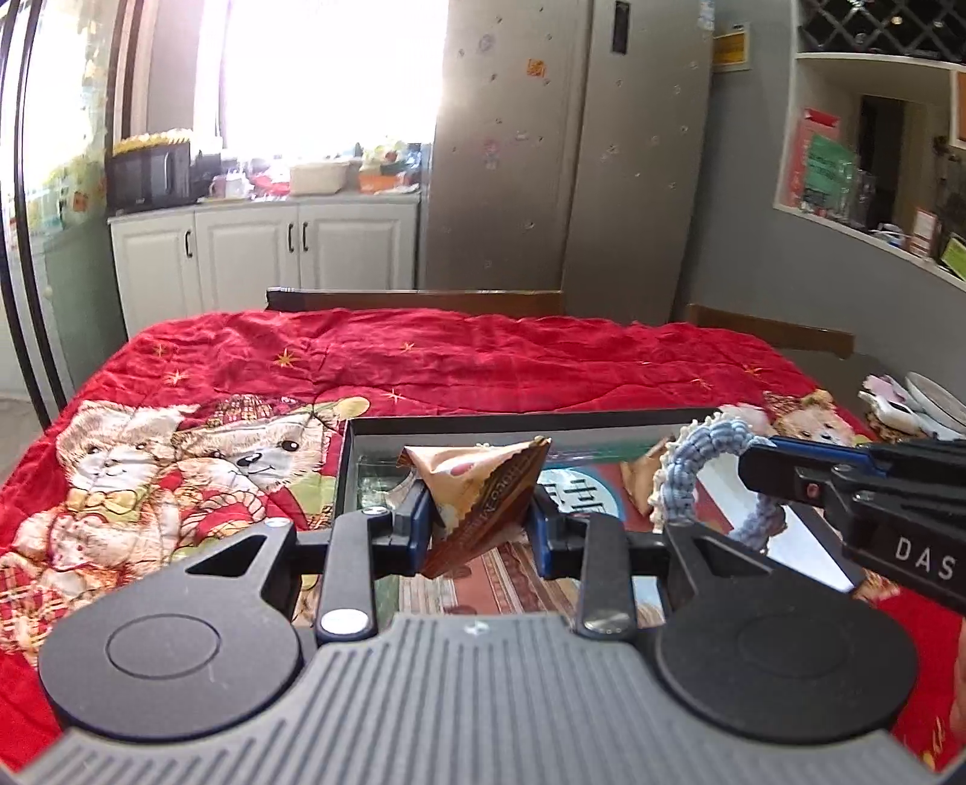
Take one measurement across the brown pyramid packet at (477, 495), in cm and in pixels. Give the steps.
Physical size: about 3.3 cm
Edges: (473, 447), (482, 552)
Size in pixels = sqrt((482 - 473)^2 + (552 - 447)^2) = 105 px
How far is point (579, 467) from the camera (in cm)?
33.5
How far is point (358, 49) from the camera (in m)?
1.585
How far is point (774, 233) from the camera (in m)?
1.095
